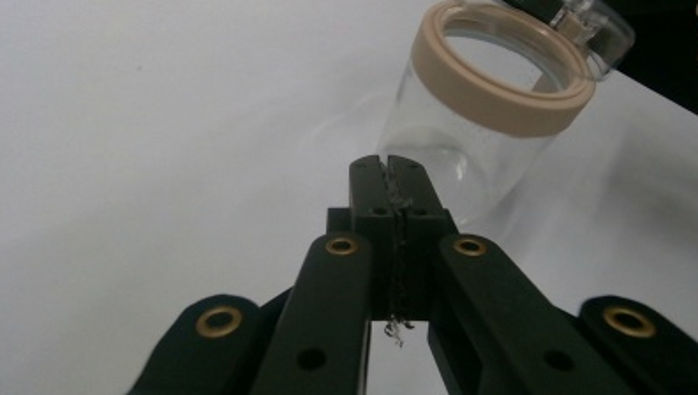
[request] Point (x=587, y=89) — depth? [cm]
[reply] 15.6 cm
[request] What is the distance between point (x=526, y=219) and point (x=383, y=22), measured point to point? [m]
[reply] 0.216 m
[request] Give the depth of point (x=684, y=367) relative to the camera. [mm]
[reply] 49 mm
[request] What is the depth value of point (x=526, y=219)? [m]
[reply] 0.233 m
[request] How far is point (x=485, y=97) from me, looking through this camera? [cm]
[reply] 14.6 cm
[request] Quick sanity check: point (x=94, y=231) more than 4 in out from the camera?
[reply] yes
